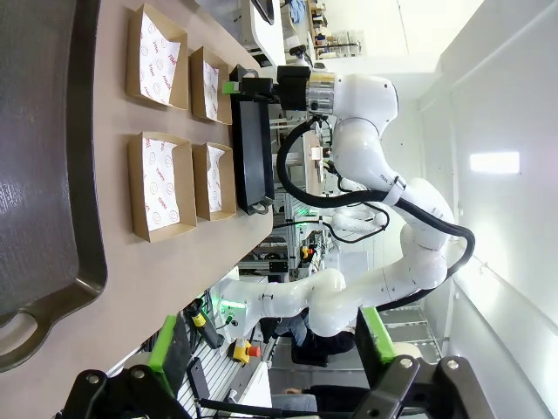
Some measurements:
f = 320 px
point-to-point distance the spot at [412, 86]–the spot at [255, 360] (millimetres) = 4424
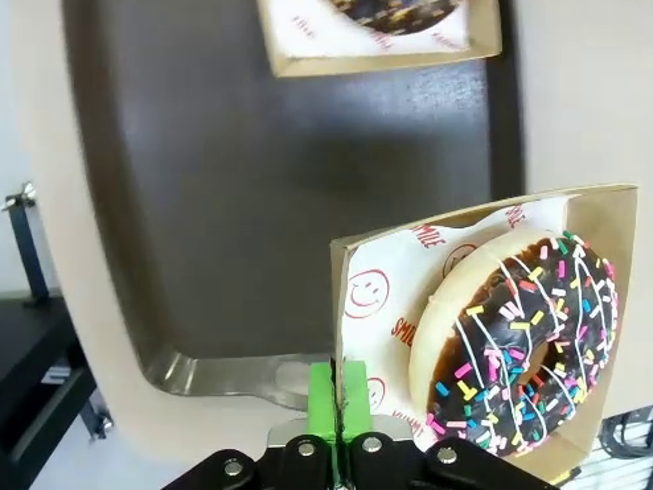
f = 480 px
point-to-point distance the spot at [358, 68]–the spot at [349, 192] (millimetres) = 87
